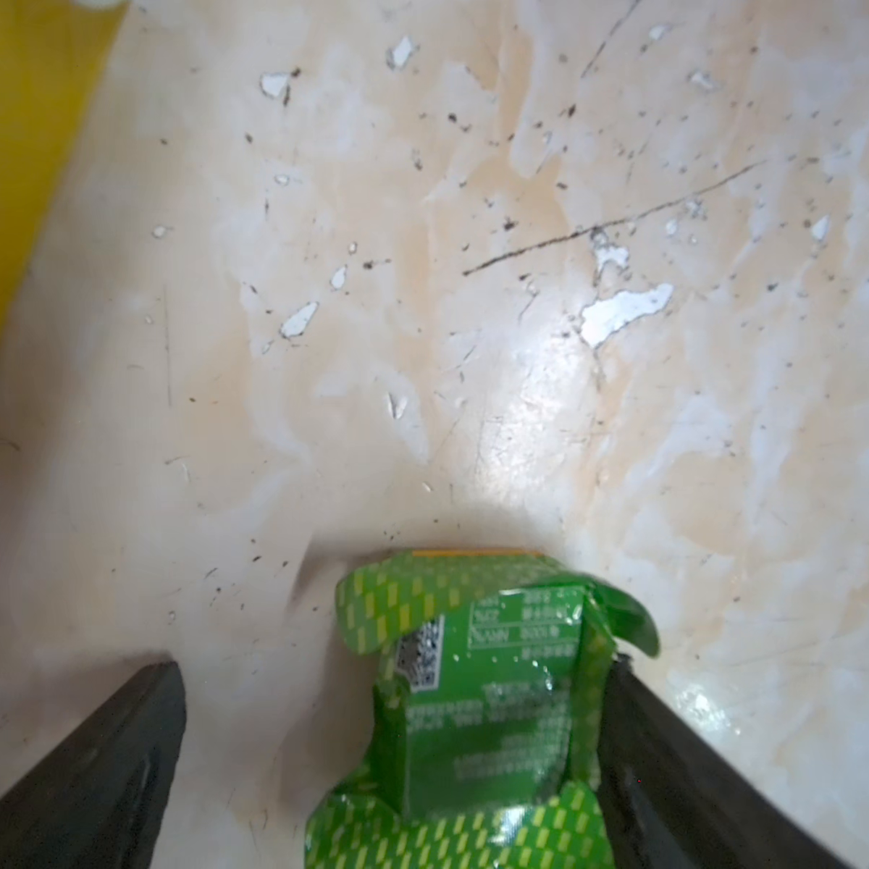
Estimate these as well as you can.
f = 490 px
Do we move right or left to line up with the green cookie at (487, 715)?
right
